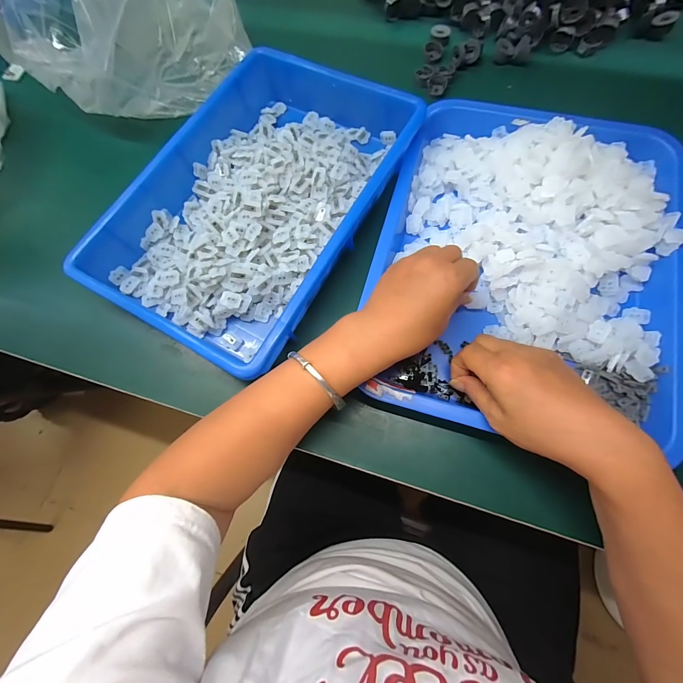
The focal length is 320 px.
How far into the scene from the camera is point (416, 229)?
382 millimetres

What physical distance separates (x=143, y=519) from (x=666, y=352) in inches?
18.14

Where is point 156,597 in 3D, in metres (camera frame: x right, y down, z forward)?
(-0.111, 0.153, 0.194)

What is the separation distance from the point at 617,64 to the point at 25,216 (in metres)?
0.860

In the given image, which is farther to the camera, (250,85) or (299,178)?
(250,85)

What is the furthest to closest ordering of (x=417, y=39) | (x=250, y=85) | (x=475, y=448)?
(x=417, y=39) → (x=250, y=85) → (x=475, y=448)

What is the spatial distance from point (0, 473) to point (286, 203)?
149.4 centimetres

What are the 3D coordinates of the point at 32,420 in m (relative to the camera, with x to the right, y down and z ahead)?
(-1.085, 0.278, 1.140)

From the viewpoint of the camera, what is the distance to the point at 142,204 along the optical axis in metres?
0.380

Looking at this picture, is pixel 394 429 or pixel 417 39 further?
pixel 417 39

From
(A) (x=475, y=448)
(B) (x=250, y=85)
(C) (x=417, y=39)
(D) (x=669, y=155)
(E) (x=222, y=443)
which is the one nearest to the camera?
(E) (x=222, y=443)

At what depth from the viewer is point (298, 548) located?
492 millimetres

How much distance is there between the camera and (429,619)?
0.302m

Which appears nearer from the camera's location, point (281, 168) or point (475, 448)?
point (475, 448)

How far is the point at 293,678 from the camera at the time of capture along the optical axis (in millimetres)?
214

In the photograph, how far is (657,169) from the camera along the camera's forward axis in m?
0.377

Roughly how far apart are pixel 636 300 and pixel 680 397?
11.3 cm

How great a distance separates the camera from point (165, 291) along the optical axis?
0.367 m

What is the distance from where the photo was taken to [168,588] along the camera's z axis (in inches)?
7.92

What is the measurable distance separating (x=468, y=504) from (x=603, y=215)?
333 millimetres

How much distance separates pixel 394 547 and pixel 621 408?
0.322m

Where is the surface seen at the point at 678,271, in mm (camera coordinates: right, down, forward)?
(333, -69, 321)

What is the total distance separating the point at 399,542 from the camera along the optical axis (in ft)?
1.497
